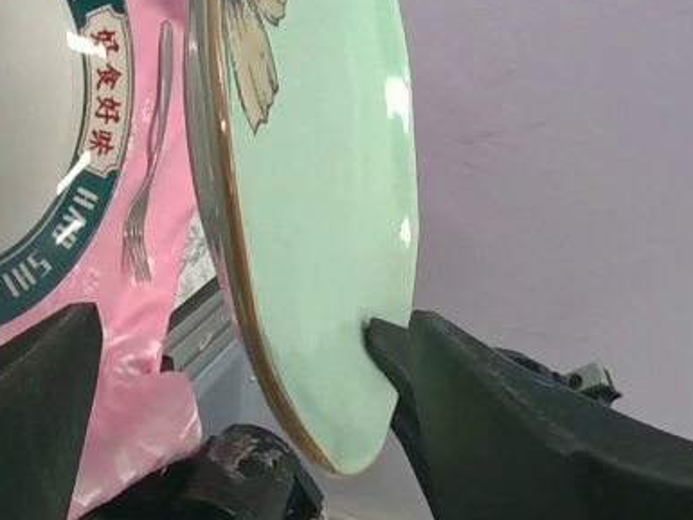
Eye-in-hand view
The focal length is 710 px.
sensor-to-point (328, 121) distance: 221 mm
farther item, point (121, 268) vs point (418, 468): point (121, 268)
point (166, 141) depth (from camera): 451 mm
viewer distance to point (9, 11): 291 mm
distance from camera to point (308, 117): 202 mm
